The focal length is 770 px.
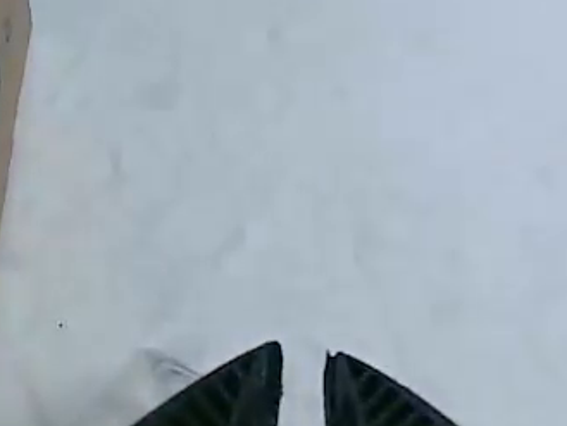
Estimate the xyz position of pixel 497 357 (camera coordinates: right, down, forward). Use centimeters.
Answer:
(6.1, 4.1, 21.5)

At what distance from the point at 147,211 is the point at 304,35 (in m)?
0.091

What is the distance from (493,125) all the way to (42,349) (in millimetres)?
159

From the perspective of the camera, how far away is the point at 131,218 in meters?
0.234

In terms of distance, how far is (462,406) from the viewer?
0.676 ft

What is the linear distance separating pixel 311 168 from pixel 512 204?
6.6 cm

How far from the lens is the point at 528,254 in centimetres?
23.5

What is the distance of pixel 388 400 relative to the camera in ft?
0.395

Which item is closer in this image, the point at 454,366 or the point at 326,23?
the point at 454,366

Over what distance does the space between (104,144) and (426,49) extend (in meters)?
0.118

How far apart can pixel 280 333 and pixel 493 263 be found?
2.75 inches

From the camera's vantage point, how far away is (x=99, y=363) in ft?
0.677

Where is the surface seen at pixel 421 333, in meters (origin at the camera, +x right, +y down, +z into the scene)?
(0.039, 0.034, 0.217)

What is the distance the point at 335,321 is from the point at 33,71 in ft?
0.428

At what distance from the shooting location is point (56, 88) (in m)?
0.260

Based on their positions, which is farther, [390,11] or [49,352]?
[390,11]

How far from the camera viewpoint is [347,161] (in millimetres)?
250

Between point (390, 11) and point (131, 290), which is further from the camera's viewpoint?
point (390, 11)

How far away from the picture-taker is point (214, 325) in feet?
0.703

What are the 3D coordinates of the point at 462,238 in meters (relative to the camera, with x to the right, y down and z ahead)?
(0.055, 0.008, 0.236)

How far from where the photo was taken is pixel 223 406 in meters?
0.118
